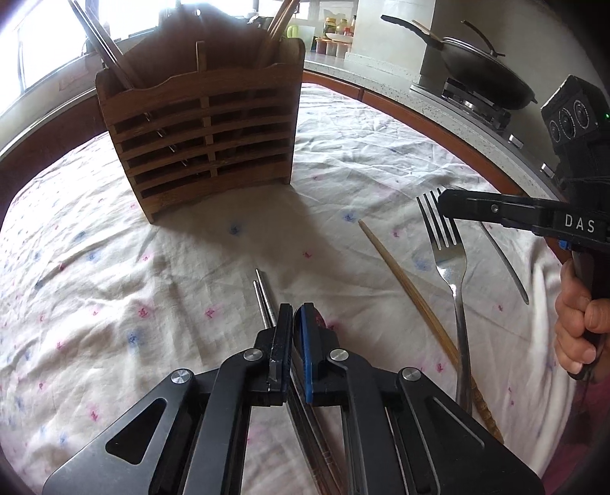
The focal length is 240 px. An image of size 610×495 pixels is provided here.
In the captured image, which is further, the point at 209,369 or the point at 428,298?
the point at 428,298

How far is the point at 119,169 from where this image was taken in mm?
227

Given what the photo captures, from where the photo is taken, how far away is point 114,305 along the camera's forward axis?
128 millimetres

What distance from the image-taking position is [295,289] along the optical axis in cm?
15.3

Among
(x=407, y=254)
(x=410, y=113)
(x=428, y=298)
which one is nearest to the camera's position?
(x=428, y=298)

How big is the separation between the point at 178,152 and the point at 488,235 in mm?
327

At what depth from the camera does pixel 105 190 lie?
0.20 m

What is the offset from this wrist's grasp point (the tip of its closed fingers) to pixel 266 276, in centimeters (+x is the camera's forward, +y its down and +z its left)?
(2.7, -1.7, 1.8)

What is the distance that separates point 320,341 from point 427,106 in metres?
0.52

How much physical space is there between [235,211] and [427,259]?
0.17m

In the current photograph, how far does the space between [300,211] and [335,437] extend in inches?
6.70

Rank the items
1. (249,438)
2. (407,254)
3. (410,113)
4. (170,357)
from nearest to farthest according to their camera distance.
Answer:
1. (249,438)
2. (170,357)
3. (407,254)
4. (410,113)

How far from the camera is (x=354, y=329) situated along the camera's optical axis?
0.456 feet

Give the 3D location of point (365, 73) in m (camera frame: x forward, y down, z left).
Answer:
(0.512, -0.505, -0.206)

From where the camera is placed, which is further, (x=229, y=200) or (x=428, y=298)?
(x=229, y=200)

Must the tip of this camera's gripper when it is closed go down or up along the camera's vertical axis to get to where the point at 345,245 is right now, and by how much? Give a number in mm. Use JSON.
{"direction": "up", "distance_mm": 38}

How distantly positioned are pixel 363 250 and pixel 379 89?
0.49m

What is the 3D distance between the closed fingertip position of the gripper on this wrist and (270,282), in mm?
31

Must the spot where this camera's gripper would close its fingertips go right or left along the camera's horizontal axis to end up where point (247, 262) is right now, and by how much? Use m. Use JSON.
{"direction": "left", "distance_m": 0.032}

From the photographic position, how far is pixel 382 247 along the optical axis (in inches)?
7.16

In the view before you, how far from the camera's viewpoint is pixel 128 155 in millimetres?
128

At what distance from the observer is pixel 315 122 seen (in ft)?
1.07

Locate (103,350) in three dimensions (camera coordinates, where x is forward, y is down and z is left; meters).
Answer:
(0.108, 0.067, 0.126)

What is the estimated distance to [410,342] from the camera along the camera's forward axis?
134 mm

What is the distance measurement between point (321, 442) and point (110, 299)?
0.17m

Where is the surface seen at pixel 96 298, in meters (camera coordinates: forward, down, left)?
(0.129, 0.037, 0.148)
